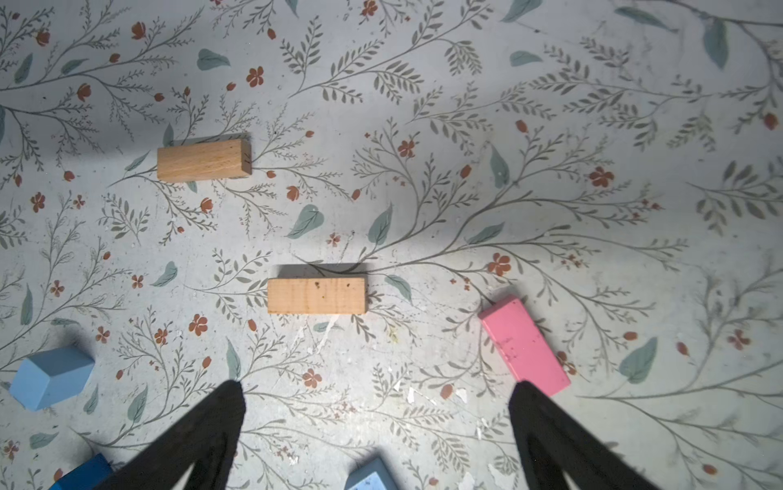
What's the distance to the pink bar from the camera position in centimeters? No need to be exact. Answer in a sentence.
=> The camera is separated from the pink bar by 18 centimetres.
What's the distance to the dark blue block at (94, 472) from the camera position in centimeters? No need to be exact. Answer in a sentence.
=> The camera is separated from the dark blue block at (94, 472) by 22 centimetres.
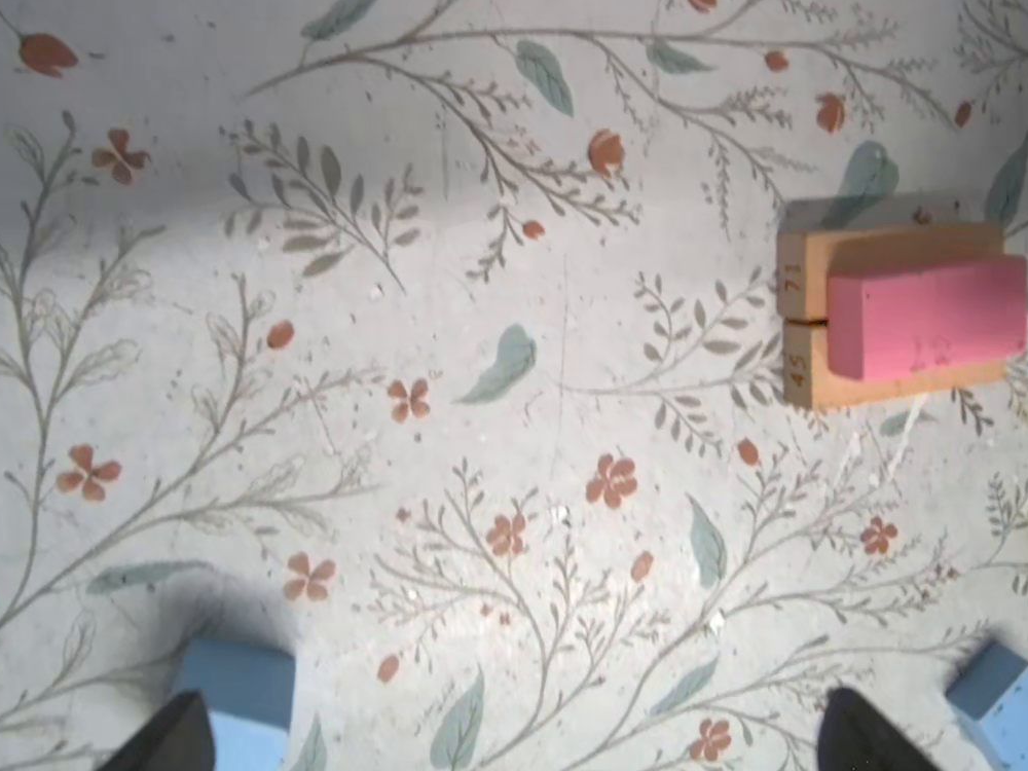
What's the distance to the pink bar from the camera position in centimeters? No need to be exact. Answer in a sentence.
=> The camera is separated from the pink bar by 20 centimetres.
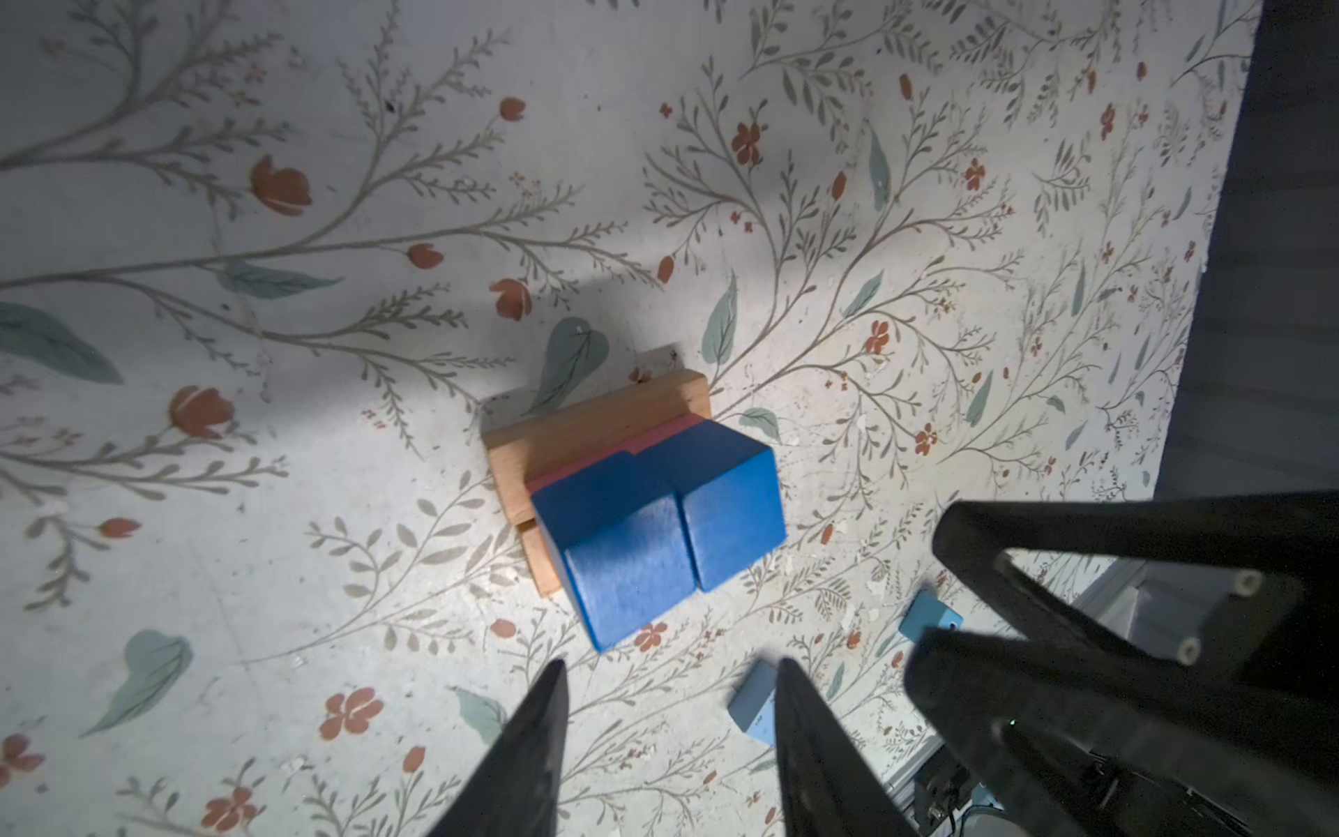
What's the distance to the pink bar from the camera position in centimeters? No need to be exact. Answer in a sentence.
=> The camera is separated from the pink bar by 15 centimetres.
